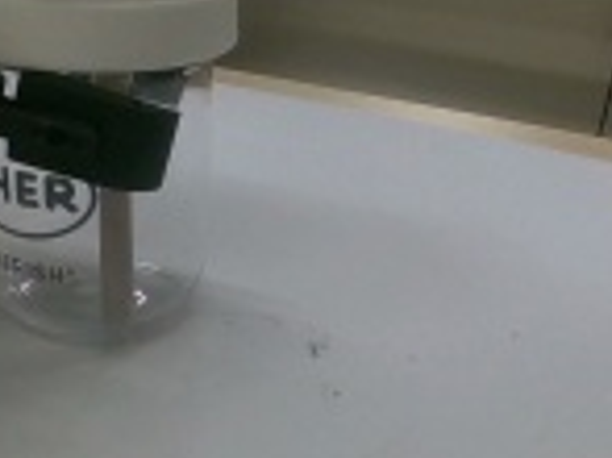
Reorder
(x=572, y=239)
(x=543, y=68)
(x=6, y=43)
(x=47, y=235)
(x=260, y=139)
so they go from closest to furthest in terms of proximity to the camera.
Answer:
(x=6, y=43)
(x=47, y=235)
(x=572, y=239)
(x=260, y=139)
(x=543, y=68)

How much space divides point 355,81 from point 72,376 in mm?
1503

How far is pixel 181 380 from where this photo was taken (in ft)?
0.841

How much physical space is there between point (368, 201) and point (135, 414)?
170 millimetres

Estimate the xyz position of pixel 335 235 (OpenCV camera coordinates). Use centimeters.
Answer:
(1.1, 0.3, 35.2)

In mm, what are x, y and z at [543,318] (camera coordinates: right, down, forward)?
(77, 29, 294)

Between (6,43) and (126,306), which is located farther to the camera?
(126,306)

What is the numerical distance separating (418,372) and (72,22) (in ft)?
0.439

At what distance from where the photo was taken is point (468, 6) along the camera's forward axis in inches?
61.83

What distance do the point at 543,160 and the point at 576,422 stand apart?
0.217m

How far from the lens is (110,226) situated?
0.836ft

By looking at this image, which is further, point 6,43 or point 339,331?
point 339,331

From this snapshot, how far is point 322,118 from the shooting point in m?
0.492

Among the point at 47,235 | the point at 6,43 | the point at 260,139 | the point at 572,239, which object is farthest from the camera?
the point at 260,139

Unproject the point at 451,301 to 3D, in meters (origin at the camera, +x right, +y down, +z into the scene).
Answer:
(0.049, 0.025, 0.303)

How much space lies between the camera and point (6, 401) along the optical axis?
0.246m

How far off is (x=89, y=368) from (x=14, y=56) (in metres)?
0.090

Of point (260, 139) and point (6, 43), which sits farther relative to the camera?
point (260, 139)

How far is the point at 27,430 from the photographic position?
233 mm

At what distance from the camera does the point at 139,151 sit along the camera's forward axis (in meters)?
0.230

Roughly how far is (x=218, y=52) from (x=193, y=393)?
94 millimetres

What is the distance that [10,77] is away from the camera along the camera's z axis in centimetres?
22.8

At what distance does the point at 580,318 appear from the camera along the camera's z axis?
0.295 meters
